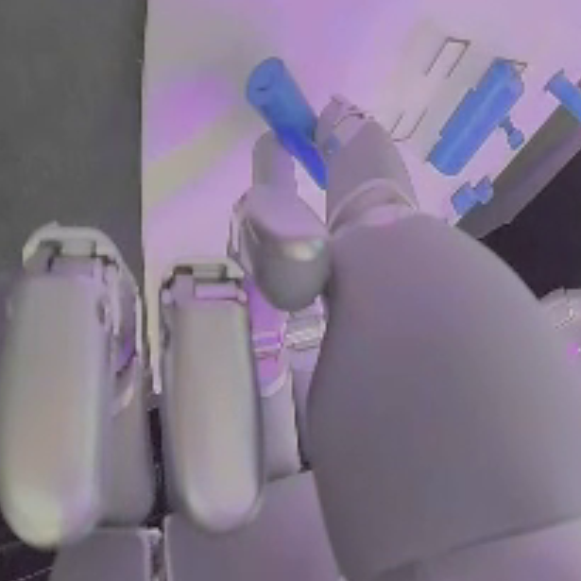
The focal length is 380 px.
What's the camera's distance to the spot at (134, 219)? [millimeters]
I'd estimate 155 mm.
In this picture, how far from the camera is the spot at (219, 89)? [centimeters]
Close to 11.9 cm.
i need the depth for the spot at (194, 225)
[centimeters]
Looks like 17.4 cm.
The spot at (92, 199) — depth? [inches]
Close to 5.3 in.
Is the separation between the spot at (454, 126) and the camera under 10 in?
yes
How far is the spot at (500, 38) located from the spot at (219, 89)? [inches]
Close to 5.9 in.
